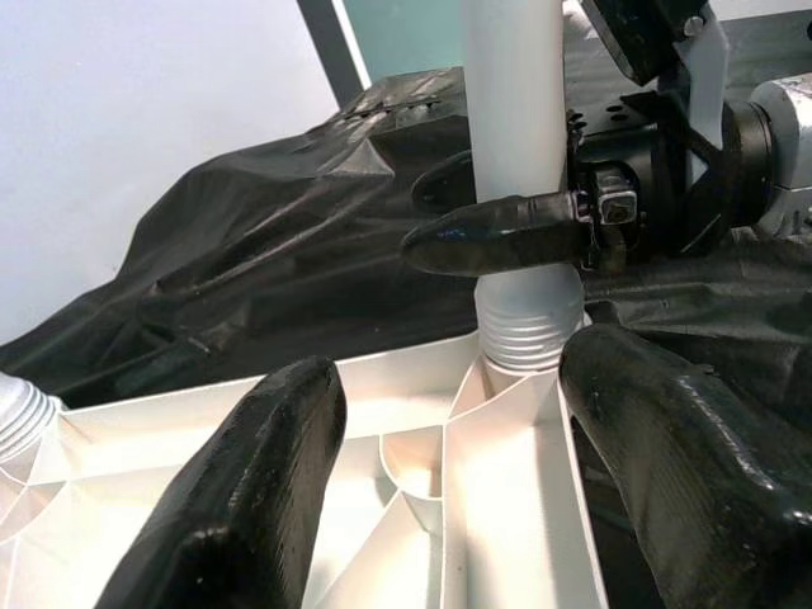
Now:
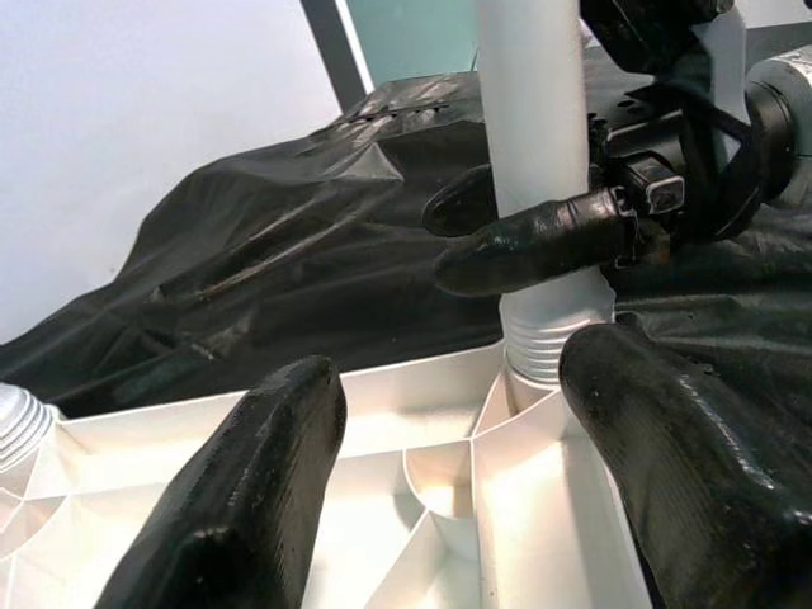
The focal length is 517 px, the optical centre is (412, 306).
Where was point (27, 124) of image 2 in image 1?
[29, 127]
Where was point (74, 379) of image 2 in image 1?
[76, 373]
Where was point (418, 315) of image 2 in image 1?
[403, 306]
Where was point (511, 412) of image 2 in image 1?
[485, 398]
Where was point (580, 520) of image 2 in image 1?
[546, 499]
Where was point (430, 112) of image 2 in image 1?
[423, 107]
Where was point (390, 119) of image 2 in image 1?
[384, 116]
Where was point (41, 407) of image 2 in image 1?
[44, 399]
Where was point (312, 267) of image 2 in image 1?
[304, 261]
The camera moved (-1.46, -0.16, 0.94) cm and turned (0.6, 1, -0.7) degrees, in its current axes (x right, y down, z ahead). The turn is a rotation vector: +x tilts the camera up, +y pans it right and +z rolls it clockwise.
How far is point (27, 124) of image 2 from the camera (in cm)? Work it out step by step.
In image 1: (29, 127)
Lens distortion: small
Without the rotation = (29, 127) rotated by (-0.6, -1, 0.7) degrees = (18, 126)
Parallax in x = 18 - 27 = -9 px, too small to triangulate
Depth ~ 48.3 cm
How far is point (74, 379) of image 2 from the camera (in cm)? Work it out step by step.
In image 1: (76, 373)
Lens distortion: small
Without the rotation = (76, 373) rotated by (-0.6, -1, 0.7) degrees = (62, 375)
Parallax in x = 62 - 74 = -12 px
Pixels from centre = 62 - 412 = -350 px
Depth = (focal length * move right - pixels from centre * move ahead) / parallax = (517 * (-1.46) - (-350) * 0.94) / (-12) = (-754.82 - (-329)) / (-12) = -425.82 / (-12) = 35.5 cm
